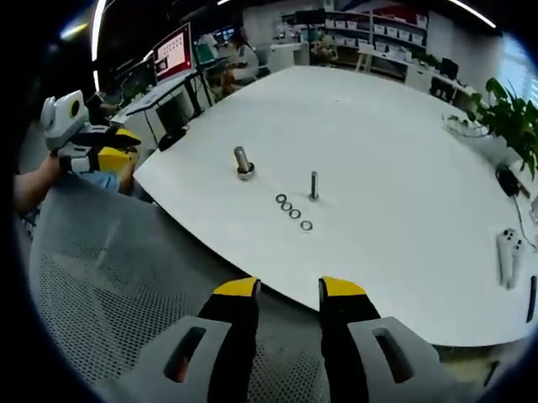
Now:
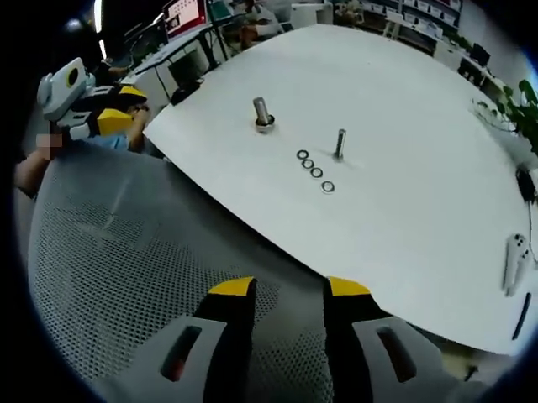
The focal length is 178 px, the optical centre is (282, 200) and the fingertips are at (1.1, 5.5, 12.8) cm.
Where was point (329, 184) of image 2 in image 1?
[307, 223]
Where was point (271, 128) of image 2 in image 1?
[252, 175]
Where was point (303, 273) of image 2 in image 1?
[298, 311]
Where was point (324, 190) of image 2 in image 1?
[303, 229]
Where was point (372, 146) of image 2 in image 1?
[346, 183]
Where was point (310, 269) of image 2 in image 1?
[304, 306]
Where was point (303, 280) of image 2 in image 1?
[297, 317]
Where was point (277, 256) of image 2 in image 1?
[271, 297]
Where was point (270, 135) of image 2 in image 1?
[250, 181]
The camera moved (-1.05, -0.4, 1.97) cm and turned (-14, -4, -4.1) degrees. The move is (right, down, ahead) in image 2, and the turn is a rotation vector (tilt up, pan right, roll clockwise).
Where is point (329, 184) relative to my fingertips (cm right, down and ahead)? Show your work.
In image 1: (307, 223)
Lens distortion: small
With the camera's turn undone = (307, 223) rotated by (14, 4, 4.1) degrees = (320, 182)
Parallax in x = 320 - 329 = -9 px, too small to triangulate
Depth by eye: about 24.8 cm
Right of the camera: about 6.8 cm
Down from the camera: about -2.3 cm
From the fingertips = (right, down, depth) - fingertips = (6.8, -2.3, 24.8) - (1.1, 5.5, 12.8) = (5.7, -7.8, 12.0) cm
Between the fingers? no
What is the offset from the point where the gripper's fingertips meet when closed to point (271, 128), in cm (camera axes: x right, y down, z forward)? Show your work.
In image 1: (252, 175)
Lens distortion: small
With the camera's turn undone = (252, 175) rotated by (14, 4, 4.1) degrees = (267, 127)
Parallax in x = 267 - 271 = -4 px, too small to triangulate
Depth by eye: about 30.8 cm
Right of the camera: about -1.9 cm
Down from the camera: about -13.1 cm
From the fingertips = (right, down, depth) - fingertips = (-1.9, -13.1, 30.8) - (1.1, 5.5, 12.8) = (-3.0, -18.6, 18.0) cm
Between the fingers? no
